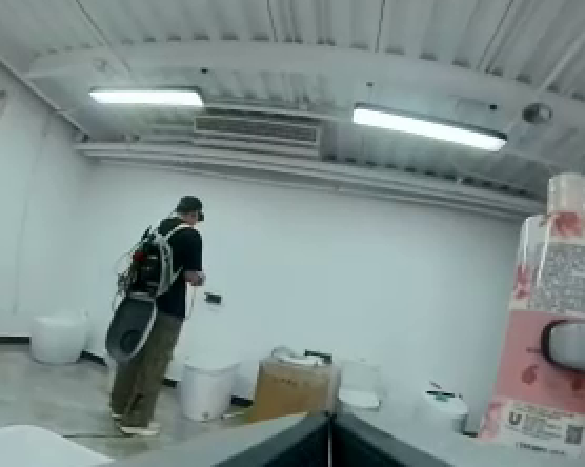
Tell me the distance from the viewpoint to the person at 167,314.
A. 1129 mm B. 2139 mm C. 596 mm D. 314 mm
B
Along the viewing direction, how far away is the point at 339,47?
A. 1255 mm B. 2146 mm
B
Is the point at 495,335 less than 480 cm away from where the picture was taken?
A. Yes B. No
A
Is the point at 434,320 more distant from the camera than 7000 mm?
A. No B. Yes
A
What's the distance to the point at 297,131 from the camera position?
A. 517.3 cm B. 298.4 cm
B
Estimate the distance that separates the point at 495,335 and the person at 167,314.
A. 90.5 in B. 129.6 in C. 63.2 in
B
